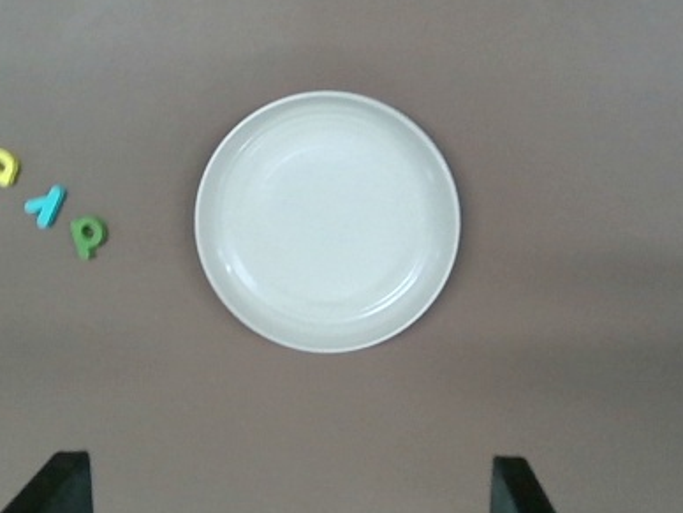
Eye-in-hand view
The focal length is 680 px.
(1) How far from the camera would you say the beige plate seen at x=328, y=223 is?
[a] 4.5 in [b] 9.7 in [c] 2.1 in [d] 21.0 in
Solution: d
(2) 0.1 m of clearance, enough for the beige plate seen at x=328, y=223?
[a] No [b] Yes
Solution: a
